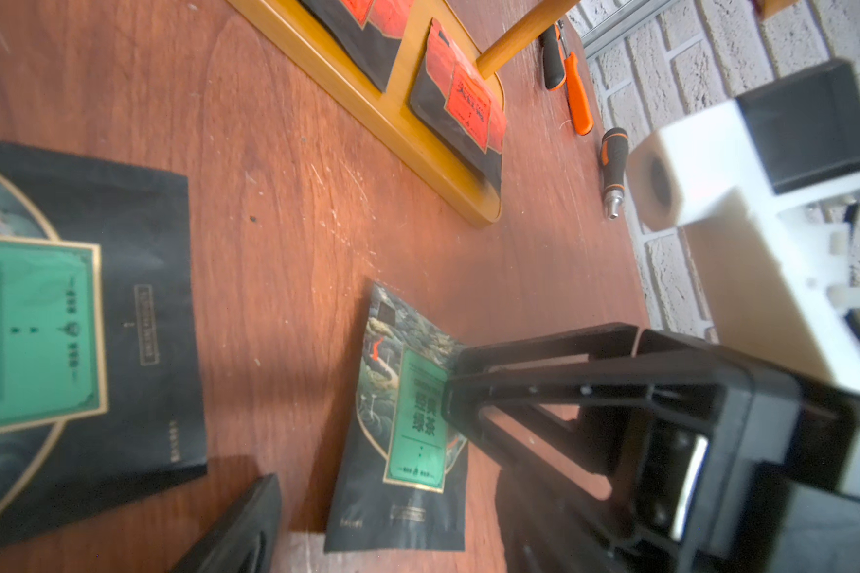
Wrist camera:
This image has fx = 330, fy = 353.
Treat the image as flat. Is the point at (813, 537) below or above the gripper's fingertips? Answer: below
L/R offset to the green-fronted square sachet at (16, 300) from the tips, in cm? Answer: 7.9 centimetres left
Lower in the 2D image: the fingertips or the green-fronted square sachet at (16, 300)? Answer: the fingertips
